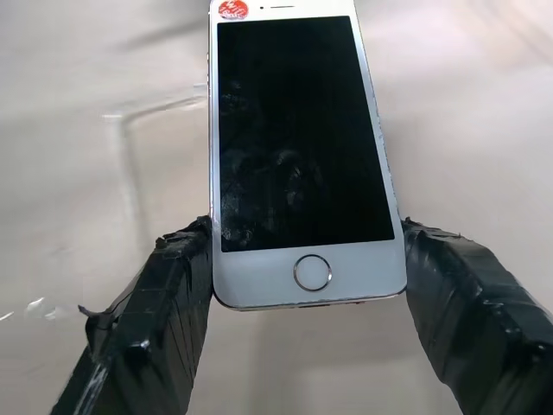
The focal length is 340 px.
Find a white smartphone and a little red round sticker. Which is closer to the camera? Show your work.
White smartphone: at (308, 233), depth ~ 9.5 cm
Little red round sticker: at (233, 13), depth ~ 12.4 cm
Comparison: 9.5 < 12.4
Closer to the camera: white smartphone
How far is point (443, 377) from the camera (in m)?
0.073
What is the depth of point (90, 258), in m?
0.162
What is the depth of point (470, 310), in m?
0.063
